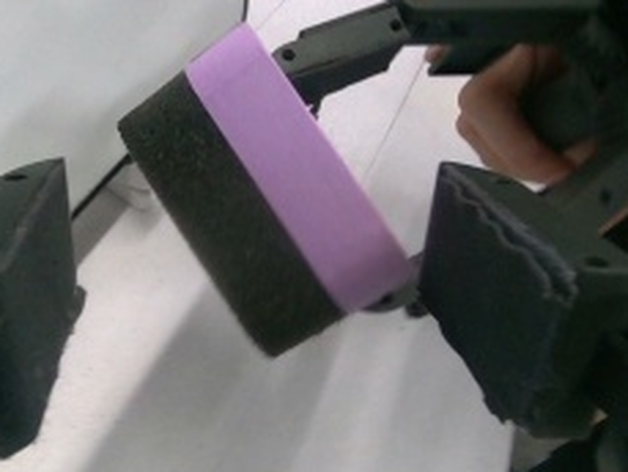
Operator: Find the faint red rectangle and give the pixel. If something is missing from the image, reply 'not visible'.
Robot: not visible
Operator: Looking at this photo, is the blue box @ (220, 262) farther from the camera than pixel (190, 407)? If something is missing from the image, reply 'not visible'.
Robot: not visible
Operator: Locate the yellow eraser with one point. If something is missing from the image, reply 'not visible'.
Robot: not visible
